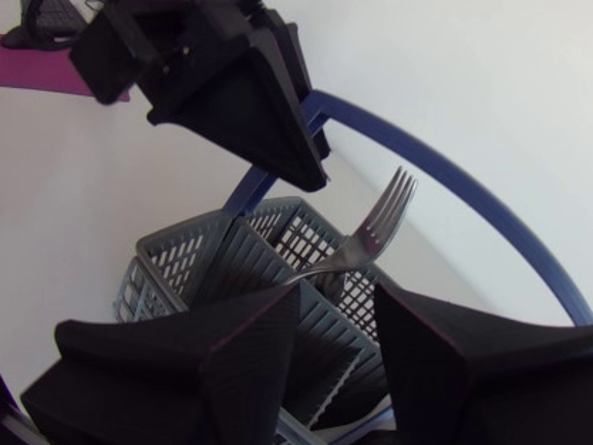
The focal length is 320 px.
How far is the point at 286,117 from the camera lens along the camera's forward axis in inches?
4.78

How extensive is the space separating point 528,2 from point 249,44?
826 mm

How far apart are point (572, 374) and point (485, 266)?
0.70 metres

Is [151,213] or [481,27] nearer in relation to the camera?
[151,213]

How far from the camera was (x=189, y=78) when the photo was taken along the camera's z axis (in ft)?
0.34

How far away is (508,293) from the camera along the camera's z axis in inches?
23.09

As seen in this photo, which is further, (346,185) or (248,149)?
(346,185)

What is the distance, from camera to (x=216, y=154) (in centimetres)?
49.9

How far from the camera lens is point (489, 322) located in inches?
2.18

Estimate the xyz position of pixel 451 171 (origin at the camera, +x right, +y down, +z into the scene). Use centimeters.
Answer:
(8.1, -2.7, 15.5)

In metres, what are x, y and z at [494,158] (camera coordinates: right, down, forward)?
(0.428, -0.138, 0.601)

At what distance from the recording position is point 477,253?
63.6cm

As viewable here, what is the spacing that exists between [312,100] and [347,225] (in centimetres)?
40.6

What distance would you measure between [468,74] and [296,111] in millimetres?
701

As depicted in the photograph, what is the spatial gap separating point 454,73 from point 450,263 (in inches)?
17.96

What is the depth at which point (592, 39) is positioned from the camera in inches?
15.65

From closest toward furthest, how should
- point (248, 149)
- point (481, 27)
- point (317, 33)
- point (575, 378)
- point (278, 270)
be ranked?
point (575, 378), point (248, 149), point (278, 270), point (481, 27), point (317, 33)

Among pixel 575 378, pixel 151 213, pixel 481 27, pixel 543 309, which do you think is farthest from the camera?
pixel 481 27

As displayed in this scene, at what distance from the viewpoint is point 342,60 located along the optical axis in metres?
0.85

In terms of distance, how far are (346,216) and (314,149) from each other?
17.59 inches

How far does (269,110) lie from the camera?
0.397 feet

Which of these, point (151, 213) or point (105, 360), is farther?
point (151, 213)

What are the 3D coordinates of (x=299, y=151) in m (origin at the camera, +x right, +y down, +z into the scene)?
(0.001, -0.030, 0.133)
